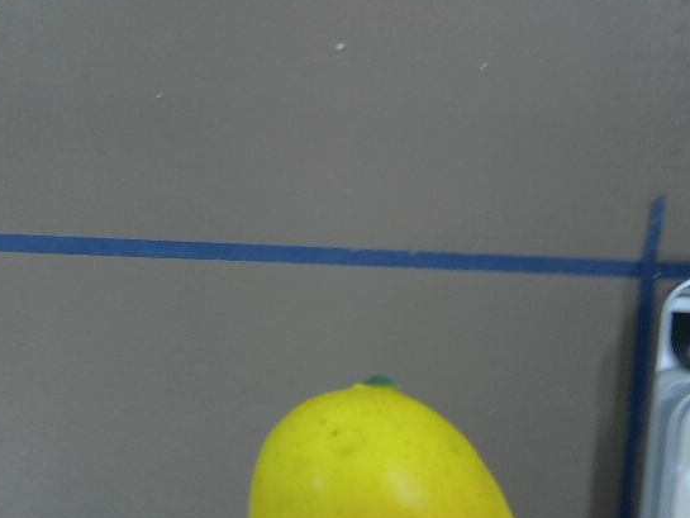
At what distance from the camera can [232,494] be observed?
1.051 ft

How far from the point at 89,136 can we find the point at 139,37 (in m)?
0.058

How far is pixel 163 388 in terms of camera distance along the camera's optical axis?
1.042 ft

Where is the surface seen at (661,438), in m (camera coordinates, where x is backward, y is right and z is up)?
(-0.299, 0.163, -0.092)

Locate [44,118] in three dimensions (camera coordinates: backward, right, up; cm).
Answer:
(-31.1, -15.8, 7.4)

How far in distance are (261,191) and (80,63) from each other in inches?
4.54

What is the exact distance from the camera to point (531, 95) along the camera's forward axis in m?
0.311

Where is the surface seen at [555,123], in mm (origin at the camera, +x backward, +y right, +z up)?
(-312, 111, 72)

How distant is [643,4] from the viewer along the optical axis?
31.1 cm

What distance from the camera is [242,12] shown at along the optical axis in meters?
0.308

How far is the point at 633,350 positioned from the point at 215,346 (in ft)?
0.749

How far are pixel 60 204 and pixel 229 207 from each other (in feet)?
0.297

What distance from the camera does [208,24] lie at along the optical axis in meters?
0.309

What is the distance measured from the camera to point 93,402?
318mm

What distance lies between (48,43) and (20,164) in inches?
2.54

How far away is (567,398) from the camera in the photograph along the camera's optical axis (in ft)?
1.050

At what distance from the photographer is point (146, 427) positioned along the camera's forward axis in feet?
1.044

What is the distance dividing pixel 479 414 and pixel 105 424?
8.00 inches
